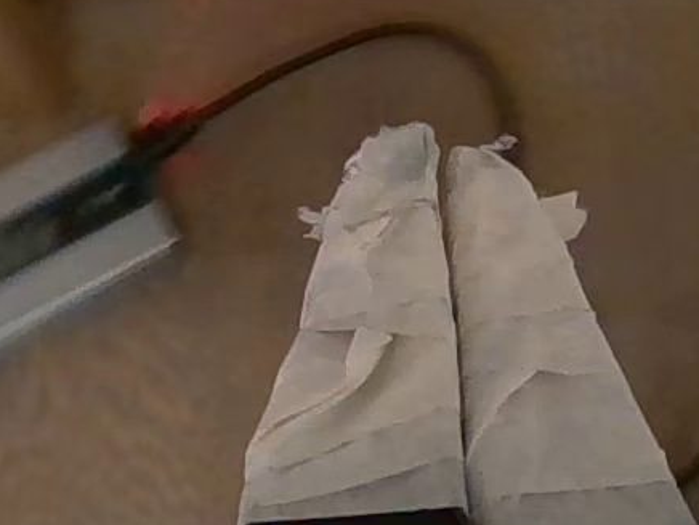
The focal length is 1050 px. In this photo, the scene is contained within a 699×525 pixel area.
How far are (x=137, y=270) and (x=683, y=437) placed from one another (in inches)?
15.18

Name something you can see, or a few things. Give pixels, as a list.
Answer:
- black cable [335,47]

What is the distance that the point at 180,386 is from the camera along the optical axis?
27.91 inches

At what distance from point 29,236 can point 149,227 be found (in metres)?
0.078

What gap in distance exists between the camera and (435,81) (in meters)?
0.752

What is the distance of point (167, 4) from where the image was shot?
0.755m

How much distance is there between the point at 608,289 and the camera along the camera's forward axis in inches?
28.82

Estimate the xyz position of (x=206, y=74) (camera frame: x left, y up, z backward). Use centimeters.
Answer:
(10.4, 13.7, -74.7)

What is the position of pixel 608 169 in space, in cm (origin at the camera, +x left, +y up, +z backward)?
(-18.5, 6.8, -74.7)

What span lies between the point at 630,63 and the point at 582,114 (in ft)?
0.180

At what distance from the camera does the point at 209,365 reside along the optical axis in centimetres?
71.2

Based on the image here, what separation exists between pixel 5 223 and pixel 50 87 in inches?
3.76

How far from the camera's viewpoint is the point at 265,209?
0.732m

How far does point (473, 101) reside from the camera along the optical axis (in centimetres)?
75.0

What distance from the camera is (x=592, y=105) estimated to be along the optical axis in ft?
2.475
